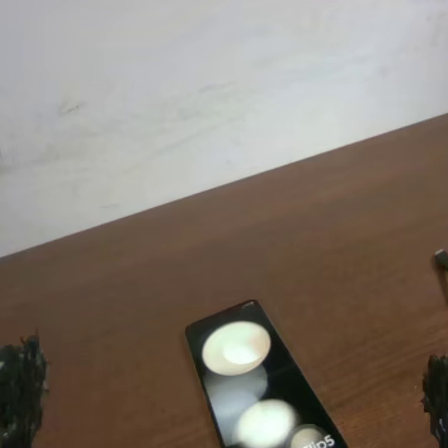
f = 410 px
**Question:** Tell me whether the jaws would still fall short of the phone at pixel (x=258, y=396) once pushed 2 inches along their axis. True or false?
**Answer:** True.

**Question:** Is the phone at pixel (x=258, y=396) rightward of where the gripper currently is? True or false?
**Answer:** True.

